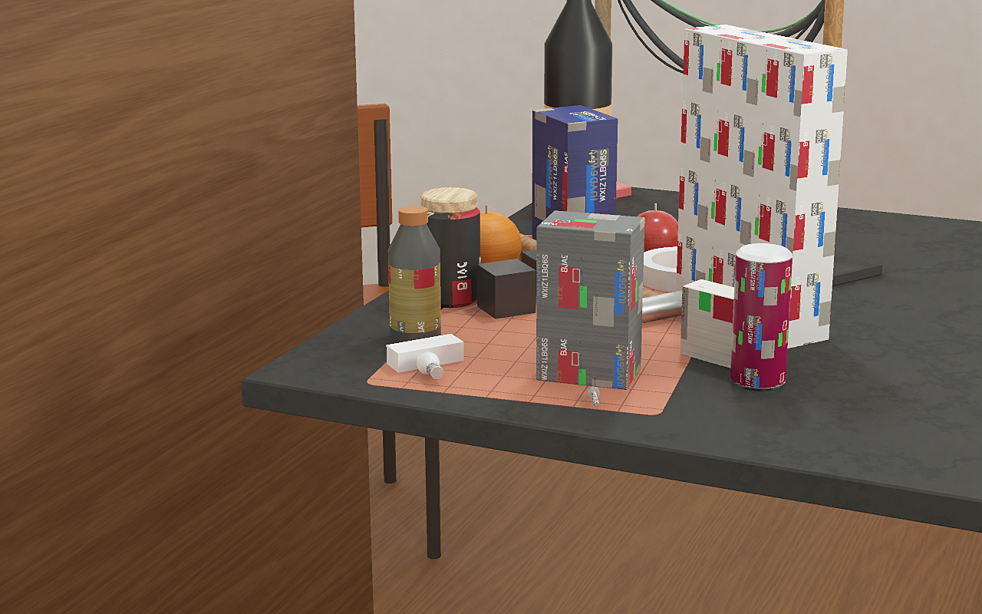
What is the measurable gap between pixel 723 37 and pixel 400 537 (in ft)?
6.13

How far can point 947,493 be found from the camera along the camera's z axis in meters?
1.30

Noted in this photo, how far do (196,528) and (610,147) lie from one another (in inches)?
30.54

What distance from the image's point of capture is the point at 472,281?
1.76 m

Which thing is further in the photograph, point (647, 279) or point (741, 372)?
point (647, 279)

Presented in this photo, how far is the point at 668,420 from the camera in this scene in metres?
1.45

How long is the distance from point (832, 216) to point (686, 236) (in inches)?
7.66

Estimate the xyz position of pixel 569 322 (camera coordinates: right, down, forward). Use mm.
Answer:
(75, 15, 1521)

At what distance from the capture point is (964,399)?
1.50 m

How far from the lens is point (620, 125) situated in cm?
455.4

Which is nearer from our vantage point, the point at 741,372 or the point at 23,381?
the point at 741,372

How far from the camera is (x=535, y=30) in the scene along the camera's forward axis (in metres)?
4.39

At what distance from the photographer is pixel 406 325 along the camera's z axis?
64.50 inches

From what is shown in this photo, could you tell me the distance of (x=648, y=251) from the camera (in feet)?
6.19

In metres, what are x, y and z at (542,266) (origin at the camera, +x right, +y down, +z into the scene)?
(0.048, -0.038, 1.512)

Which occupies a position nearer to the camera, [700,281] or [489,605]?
[700,281]

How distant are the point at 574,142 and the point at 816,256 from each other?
1.294ft
